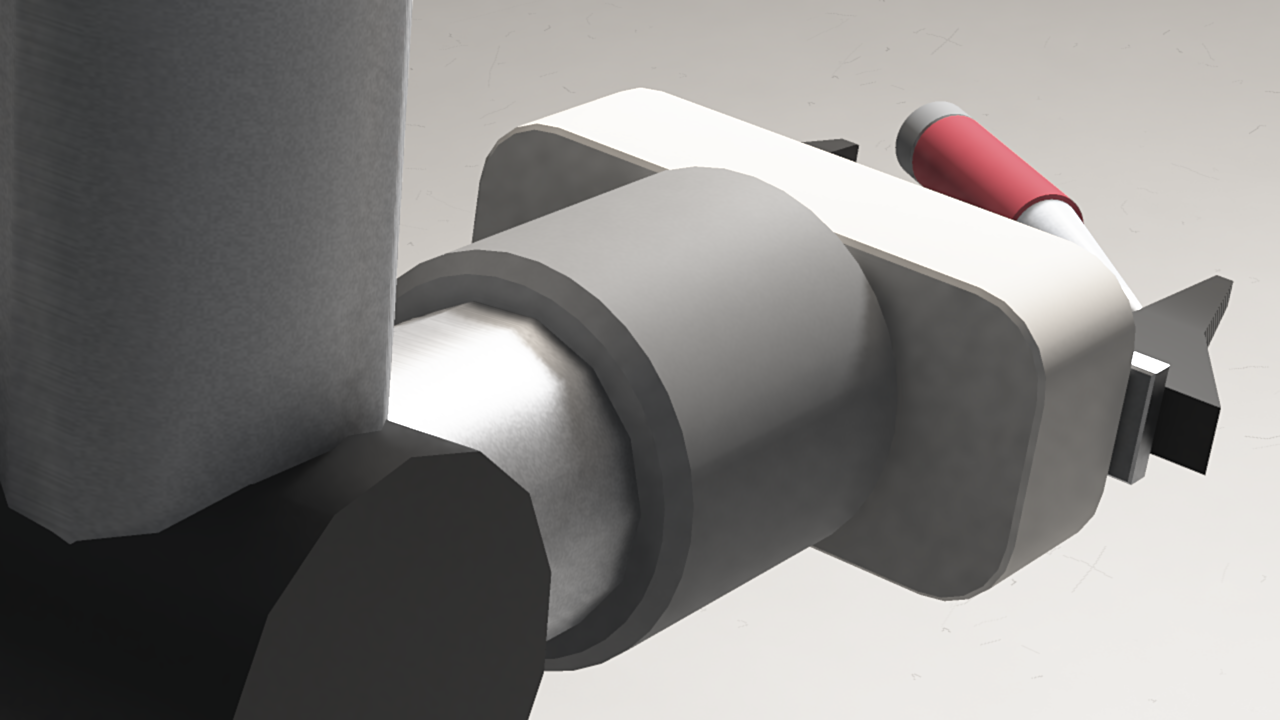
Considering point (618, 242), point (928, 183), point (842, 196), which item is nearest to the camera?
point (618, 242)

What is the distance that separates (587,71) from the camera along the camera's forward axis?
152.0 cm

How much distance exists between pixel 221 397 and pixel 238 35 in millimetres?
46

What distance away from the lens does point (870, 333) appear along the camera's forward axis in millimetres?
523

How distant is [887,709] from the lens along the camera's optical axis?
3.577 ft

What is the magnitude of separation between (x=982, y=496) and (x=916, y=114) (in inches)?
5.76

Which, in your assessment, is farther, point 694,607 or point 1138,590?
point 1138,590

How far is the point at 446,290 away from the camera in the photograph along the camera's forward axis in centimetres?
49.7

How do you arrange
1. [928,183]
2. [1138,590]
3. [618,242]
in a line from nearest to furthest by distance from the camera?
[618,242], [928,183], [1138,590]

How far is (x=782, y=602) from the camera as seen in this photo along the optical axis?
1.146 m

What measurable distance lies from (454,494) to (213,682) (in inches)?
1.69

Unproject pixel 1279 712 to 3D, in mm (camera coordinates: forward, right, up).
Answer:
(1079, 207, -114)

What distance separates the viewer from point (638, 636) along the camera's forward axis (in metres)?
0.496

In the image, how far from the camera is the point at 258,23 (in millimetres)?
391

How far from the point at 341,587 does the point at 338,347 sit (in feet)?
0.097

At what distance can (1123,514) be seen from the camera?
3.884 ft

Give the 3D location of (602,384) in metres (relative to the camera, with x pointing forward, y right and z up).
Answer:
(0.484, -0.005, -0.004)

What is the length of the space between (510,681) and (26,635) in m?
0.068

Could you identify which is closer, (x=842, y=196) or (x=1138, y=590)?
(x=842, y=196)

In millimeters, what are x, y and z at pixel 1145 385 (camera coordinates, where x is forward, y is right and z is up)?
(544, 82, -4)

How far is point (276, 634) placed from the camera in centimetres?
40.1

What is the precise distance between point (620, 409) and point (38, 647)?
0.104m

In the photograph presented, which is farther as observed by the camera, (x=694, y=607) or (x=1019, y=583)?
(x=1019, y=583)
